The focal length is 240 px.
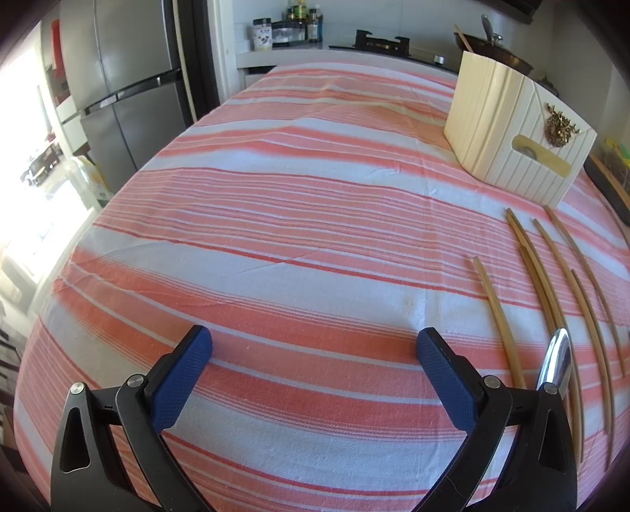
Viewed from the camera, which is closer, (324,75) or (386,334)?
(386,334)

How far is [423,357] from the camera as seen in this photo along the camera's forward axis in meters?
0.097

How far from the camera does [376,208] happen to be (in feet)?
0.528

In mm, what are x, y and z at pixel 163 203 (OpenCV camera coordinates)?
(-122, -46, 168)

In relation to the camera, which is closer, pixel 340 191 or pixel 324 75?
pixel 340 191

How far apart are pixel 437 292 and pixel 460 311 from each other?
1.8 cm

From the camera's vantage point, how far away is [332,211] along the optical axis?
0.159 meters

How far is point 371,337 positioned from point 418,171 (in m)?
0.155

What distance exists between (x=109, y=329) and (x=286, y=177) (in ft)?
0.546

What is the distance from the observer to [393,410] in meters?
0.089

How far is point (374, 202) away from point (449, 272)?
2.77 inches

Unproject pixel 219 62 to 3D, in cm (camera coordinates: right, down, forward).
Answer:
(-25.4, -53.6, 45.9)

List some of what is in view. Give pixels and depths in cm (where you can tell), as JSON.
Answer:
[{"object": "fridge", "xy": [121, 79]}, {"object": "shiny metal utensil handle", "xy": [556, 360]}, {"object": "cream ribbed holder box", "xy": [508, 130]}, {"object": "striped tablecloth", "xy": [275, 220], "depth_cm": 15.4}]

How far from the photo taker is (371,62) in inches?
17.20

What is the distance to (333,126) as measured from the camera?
0.768ft

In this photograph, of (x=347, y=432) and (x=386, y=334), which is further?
(x=386, y=334)

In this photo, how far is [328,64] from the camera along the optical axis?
451 millimetres

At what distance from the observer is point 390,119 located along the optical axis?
0.257m
